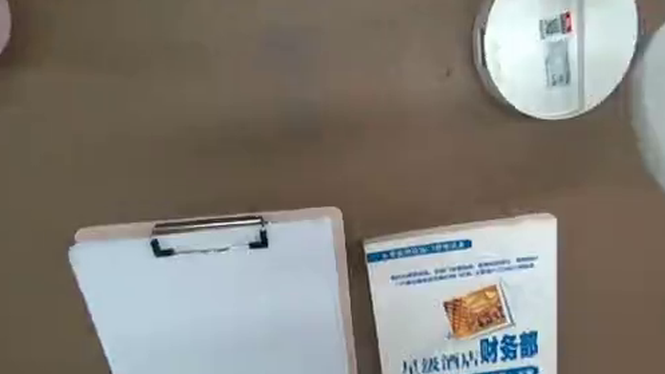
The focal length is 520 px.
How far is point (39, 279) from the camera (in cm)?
43.9
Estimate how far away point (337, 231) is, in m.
0.445
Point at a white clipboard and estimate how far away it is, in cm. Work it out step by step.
Location: (221, 313)
Opposite edges: (111, 369), (352, 345)
Apparent size = sqrt((352 - 111)^2 + (369 - 345)^2) = 242 px
Physical size ≈ 22.1 cm
Distance = focal length * physical size / apparent size = 520 * 22.1 / 242 = 47.5 cm
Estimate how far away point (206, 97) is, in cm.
40.1
